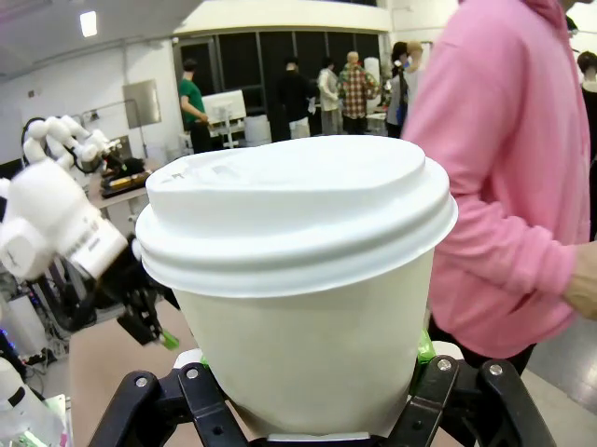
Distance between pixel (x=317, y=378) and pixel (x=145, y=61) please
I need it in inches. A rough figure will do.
259 in.
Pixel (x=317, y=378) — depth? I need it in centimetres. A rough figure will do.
8 cm.
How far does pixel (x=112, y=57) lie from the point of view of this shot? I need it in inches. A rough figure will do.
190 in.
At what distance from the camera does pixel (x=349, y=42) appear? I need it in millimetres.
6680 mm.
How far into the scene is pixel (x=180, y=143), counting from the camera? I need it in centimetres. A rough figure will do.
575 cm.
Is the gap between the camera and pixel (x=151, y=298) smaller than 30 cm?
No.
